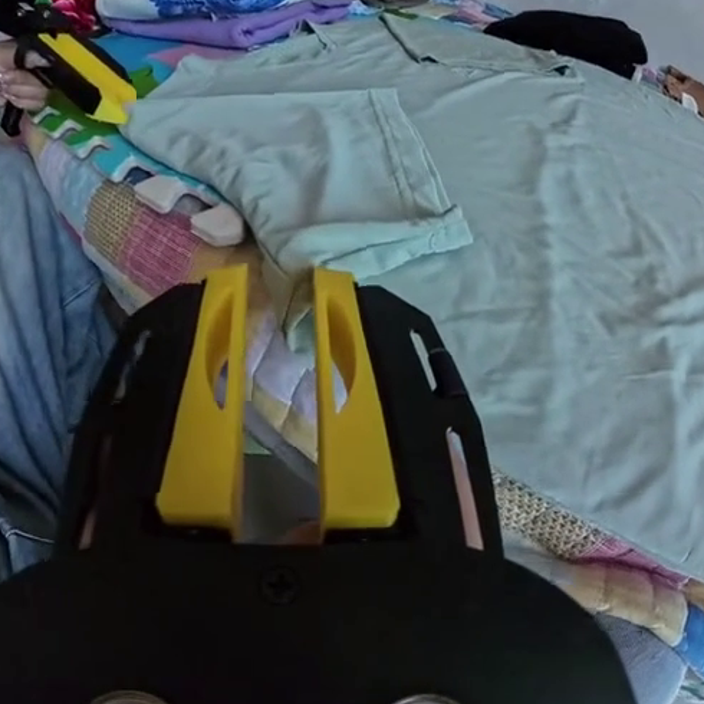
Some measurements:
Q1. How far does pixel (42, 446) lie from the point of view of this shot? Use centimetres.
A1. 46.4 cm

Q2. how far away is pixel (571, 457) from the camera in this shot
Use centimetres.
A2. 22.0 cm

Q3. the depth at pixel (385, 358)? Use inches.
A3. 3.6 in

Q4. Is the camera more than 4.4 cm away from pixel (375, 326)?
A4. Yes

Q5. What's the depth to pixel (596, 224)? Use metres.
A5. 0.338 m

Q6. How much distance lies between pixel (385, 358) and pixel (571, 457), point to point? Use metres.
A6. 0.188 m

